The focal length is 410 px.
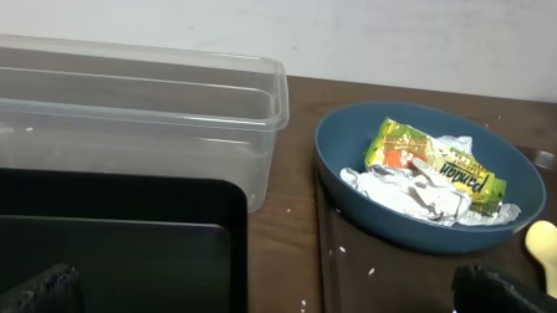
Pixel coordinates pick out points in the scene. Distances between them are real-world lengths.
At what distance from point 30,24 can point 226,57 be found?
375mm

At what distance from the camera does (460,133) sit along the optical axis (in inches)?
17.17

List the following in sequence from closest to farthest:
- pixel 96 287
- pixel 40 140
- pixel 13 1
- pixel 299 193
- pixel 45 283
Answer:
pixel 45 283 → pixel 96 287 → pixel 40 140 → pixel 299 193 → pixel 13 1

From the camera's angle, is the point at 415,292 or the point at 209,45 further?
the point at 209,45

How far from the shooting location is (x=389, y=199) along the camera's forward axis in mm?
349

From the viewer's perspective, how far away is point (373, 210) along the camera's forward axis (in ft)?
1.041

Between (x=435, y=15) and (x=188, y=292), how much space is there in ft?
1.633

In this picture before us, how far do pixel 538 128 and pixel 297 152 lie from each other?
35.5cm

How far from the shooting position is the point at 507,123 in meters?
0.561

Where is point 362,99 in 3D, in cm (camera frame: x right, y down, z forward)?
(11.8, -8.0, 57.2)

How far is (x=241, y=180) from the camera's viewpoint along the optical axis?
32.7 centimetres

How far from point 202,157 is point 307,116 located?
23.4 cm

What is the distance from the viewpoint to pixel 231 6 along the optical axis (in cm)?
56.0

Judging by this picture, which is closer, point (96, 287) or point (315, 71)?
point (96, 287)

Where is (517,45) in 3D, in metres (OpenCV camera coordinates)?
(0.349, -0.163, 0.589)

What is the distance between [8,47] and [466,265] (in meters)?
0.463

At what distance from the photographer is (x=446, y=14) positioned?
1.851 feet

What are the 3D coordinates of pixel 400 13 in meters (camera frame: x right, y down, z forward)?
(0.171, -0.202, 0.563)

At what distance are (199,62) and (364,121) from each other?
18.5 centimetres

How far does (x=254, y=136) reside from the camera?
295 mm

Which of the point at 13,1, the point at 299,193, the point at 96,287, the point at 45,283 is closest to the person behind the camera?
the point at 45,283

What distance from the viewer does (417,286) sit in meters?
0.307

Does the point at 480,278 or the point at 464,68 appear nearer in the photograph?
the point at 480,278
